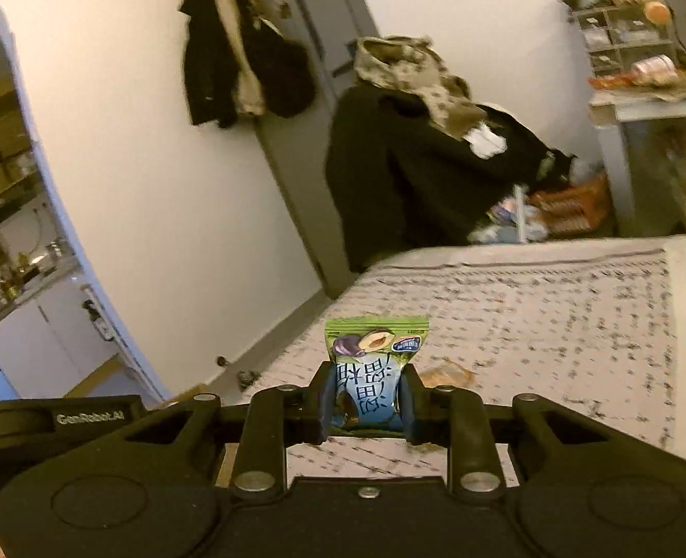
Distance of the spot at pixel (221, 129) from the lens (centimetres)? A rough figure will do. The depth is 155 cm.
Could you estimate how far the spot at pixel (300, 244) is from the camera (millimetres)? 1864 mm, roughly.
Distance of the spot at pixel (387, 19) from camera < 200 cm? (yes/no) Yes.
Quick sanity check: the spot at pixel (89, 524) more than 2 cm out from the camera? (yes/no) Yes.
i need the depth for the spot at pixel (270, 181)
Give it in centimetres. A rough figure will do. Estimated at 174 cm.
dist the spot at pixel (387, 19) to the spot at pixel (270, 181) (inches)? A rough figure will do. It comes to 37 in.
